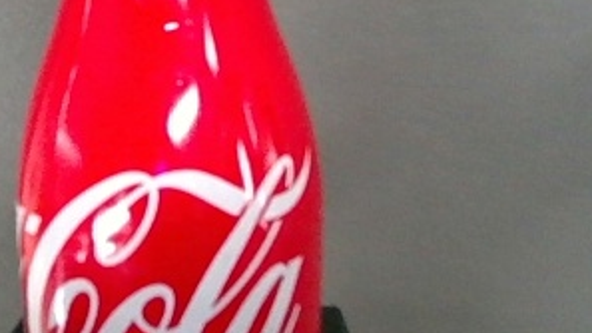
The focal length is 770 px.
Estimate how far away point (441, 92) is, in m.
0.24
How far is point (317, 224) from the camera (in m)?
0.12
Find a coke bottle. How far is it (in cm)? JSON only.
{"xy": [170, 164], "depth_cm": 10.2}
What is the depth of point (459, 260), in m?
0.25
